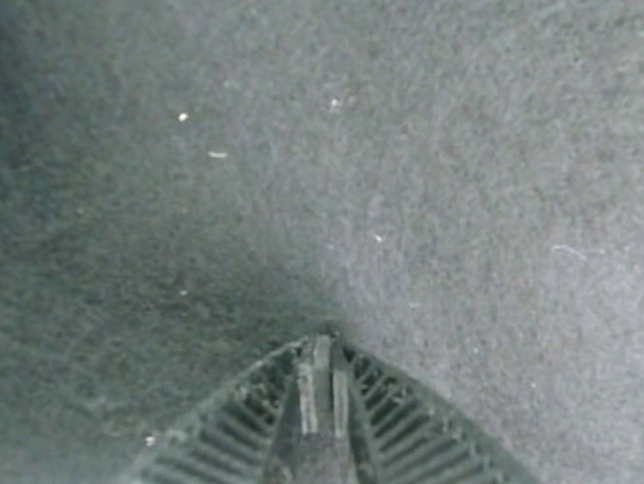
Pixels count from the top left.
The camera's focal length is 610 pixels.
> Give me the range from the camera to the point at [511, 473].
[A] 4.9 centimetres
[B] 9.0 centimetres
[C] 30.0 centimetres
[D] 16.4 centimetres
[B] 9.0 centimetres
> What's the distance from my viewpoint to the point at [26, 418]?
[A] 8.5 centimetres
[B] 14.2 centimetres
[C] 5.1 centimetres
[B] 14.2 centimetres
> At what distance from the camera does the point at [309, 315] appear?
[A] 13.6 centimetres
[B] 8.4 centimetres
[A] 13.6 centimetres
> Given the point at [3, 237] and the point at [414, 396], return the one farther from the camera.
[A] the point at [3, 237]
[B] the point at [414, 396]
[A] the point at [3, 237]
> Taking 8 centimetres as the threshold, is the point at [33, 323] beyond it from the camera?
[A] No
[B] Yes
[B] Yes
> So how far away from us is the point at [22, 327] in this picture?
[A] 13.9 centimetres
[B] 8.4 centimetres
[A] 13.9 centimetres
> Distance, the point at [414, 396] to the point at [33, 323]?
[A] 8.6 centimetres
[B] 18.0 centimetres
[A] 8.6 centimetres
